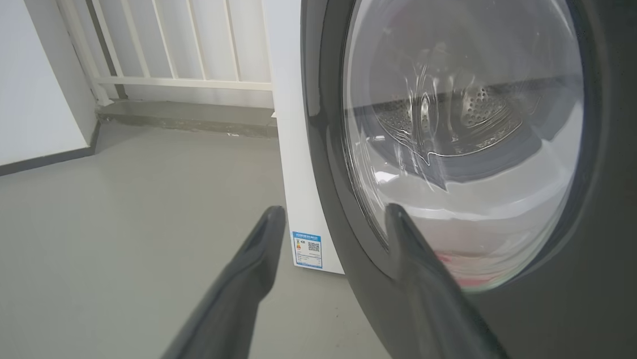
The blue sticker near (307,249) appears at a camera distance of 653 mm.
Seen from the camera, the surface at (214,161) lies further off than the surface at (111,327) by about 528 mm.
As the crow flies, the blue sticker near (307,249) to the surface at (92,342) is 458 mm.
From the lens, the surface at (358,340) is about 535 mm away.
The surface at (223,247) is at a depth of 720 mm.
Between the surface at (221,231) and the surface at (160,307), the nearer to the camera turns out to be the surface at (160,307).
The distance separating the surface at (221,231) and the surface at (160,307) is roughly 235 mm.
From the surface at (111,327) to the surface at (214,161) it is 641 mm.
